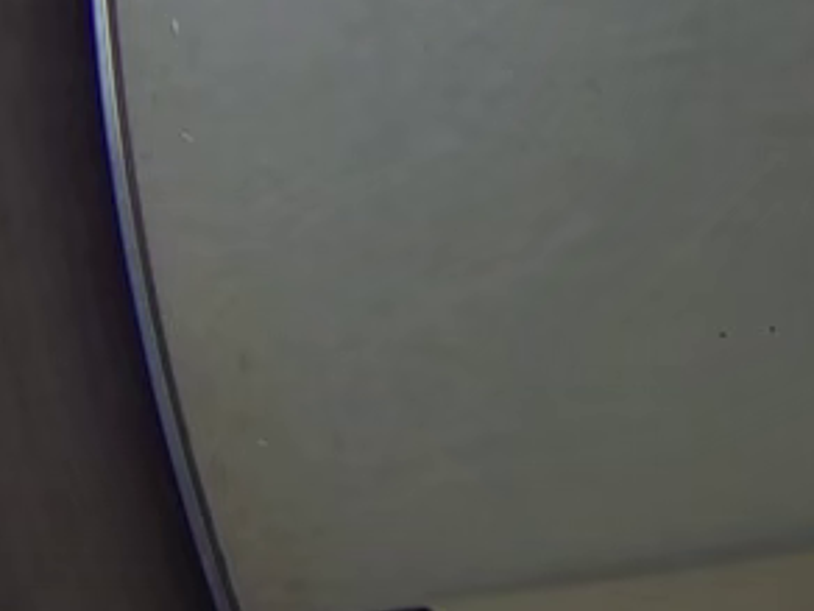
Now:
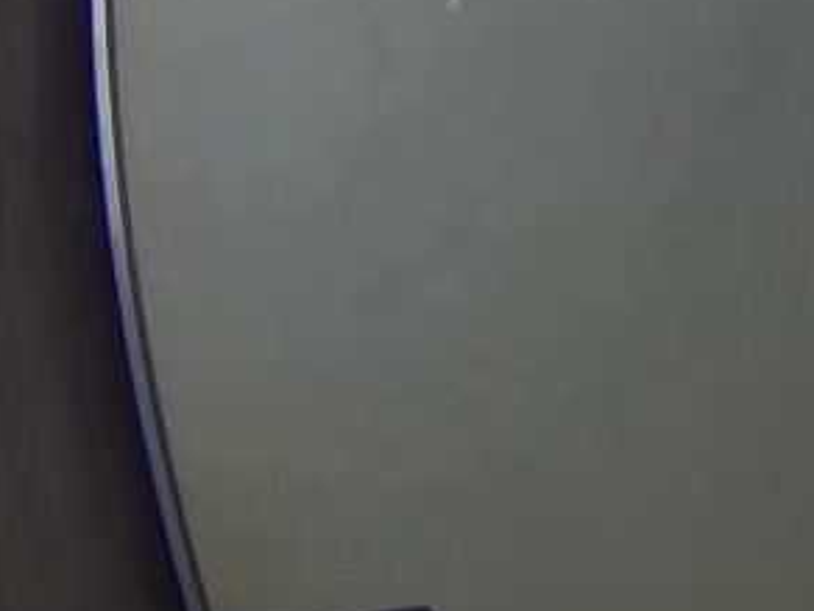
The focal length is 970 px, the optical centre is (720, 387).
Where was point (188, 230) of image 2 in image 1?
[182, 93]
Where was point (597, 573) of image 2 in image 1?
[595, 432]
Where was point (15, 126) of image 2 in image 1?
out of view
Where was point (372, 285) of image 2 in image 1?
[368, 141]
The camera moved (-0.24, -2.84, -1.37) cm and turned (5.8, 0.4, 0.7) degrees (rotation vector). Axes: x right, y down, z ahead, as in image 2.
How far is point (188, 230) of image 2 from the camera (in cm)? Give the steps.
Match in image 1: (182, 93)
Lens distortion: too large to triangulate
Depth ≈ 57.9 cm
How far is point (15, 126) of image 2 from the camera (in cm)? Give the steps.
Match in image 1: out of view, so can't triangulate
Depth ≈ 50.5 cm
